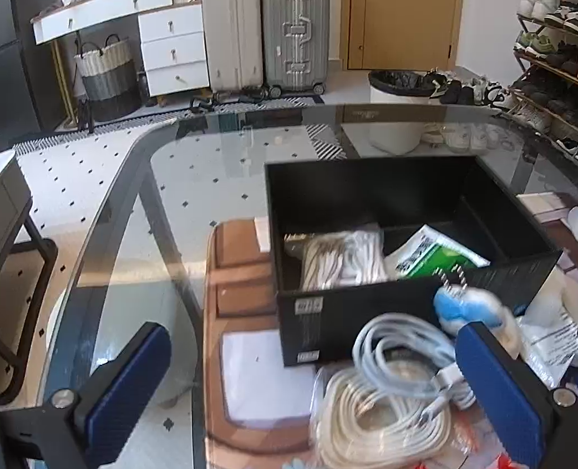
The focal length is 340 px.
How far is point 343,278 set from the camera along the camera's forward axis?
7.80 inches

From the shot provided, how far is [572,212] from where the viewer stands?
302mm

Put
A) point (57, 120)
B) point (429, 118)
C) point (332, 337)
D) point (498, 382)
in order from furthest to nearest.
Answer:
point (57, 120) → point (429, 118) → point (332, 337) → point (498, 382)

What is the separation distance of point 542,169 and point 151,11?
179.9 cm

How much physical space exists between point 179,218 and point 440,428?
0.926 feet

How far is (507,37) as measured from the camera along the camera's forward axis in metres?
1.58

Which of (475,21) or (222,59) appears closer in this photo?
(222,59)

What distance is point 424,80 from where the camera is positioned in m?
1.14

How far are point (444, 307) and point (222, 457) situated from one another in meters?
0.14

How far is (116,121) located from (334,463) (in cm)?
199.0

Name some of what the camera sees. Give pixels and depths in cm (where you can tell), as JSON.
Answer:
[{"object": "black box", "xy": [408, 306], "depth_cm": 16.7}, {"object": "blue-and-white plush", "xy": [472, 306], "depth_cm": 13.8}, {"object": "glass table", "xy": [139, 256]}, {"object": "bagged cream rope", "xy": [378, 417]}, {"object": "pale cable coil", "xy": [394, 351]}, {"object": "green packet", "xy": [433, 254], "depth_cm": 24.6}]

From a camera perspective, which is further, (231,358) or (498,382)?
(231,358)

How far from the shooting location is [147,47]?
4.895 ft

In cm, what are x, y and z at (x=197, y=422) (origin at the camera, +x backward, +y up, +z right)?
(-17.4, -11.0, -5.5)

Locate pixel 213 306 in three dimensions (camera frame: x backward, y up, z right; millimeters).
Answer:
(-236, -51, -54)

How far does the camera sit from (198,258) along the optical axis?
0.912 ft

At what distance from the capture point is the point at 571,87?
1.15 m

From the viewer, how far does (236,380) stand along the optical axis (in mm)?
193
